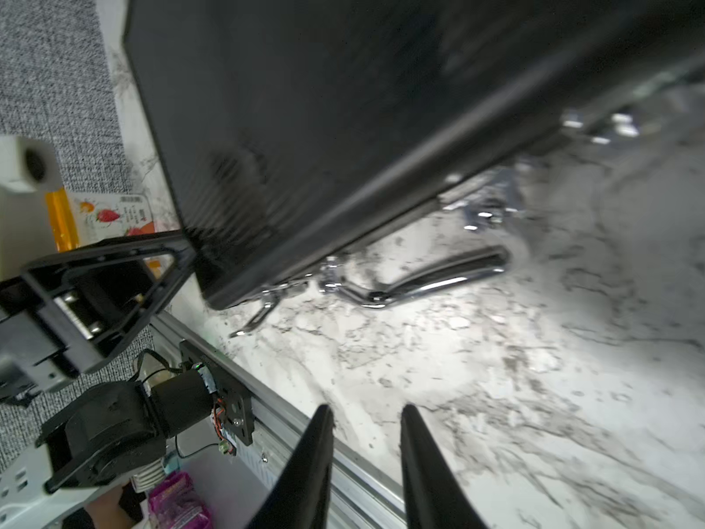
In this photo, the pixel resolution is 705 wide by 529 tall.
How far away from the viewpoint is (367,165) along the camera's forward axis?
99mm

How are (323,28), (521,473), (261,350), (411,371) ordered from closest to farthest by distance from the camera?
(323,28) < (521,473) < (411,371) < (261,350)

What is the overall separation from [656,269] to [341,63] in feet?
0.414

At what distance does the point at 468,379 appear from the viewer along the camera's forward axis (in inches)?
6.04

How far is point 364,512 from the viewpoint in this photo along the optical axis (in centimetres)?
23.5

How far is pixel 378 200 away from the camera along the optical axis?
101mm

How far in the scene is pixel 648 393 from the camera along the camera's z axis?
0.103m

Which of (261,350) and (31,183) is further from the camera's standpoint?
(261,350)

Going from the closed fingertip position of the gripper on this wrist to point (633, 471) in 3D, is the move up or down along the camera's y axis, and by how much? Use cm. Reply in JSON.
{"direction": "down", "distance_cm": 2.6}

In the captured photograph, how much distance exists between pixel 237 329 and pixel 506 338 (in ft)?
0.957

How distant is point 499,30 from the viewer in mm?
68

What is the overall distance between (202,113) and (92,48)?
0.588m

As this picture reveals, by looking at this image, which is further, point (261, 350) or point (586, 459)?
point (261, 350)

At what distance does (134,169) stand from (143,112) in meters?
0.359

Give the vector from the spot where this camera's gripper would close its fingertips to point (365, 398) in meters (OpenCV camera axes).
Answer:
(0.004, 0.040, 0.118)

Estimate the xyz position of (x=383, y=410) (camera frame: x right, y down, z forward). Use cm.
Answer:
(2.2, 9.2, 20.3)

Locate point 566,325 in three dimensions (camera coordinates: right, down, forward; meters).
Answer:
(0.089, 0.024, 0.118)

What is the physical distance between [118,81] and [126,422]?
1.557ft

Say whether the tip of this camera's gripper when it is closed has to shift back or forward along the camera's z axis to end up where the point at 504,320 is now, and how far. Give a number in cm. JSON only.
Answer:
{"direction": "forward", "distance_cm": 3.9}

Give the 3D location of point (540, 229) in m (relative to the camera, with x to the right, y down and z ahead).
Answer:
(0.078, -0.014, 0.118)

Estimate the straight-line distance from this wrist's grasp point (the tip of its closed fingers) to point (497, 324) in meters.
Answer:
0.079

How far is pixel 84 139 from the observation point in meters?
0.545

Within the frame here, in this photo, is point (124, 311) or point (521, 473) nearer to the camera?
point (521, 473)

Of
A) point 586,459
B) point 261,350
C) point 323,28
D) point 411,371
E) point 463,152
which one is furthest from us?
point 261,350

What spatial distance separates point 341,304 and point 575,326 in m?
0.139

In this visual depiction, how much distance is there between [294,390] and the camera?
28.1cm

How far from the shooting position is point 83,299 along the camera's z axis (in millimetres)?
182
